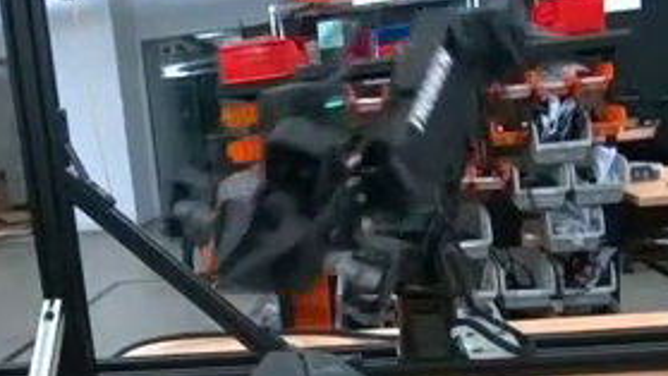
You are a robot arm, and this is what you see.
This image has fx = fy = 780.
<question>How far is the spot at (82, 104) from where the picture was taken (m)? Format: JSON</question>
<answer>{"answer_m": 5.230}</answer>
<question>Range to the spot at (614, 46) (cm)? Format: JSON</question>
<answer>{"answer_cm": 247.8}</answer>
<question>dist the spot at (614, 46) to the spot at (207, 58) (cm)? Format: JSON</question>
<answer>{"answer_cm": 325.8}</answer>
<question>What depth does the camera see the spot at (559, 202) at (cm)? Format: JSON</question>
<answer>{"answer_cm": 242.1}</answer>
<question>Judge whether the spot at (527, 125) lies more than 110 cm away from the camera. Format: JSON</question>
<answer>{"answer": true}</answer>
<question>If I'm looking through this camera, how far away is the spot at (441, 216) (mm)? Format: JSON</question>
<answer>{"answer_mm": 734}</answer>
